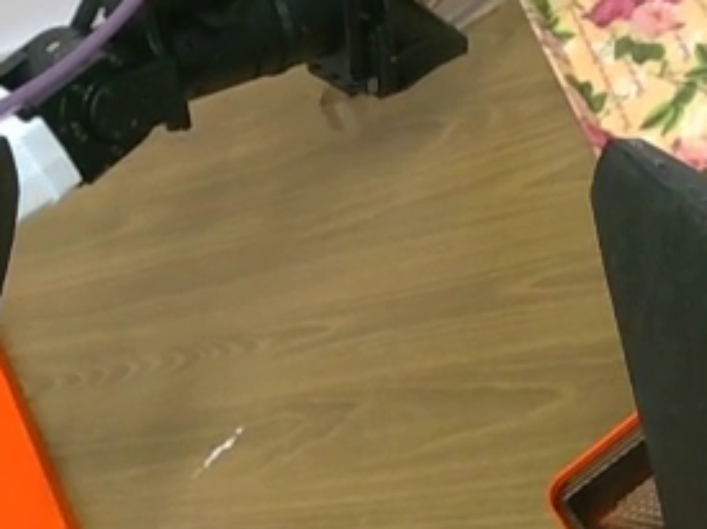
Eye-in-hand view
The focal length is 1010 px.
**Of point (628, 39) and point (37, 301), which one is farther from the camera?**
Point (37, 301).

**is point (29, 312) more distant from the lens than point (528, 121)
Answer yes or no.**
Yes.

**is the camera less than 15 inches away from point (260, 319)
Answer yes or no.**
No.

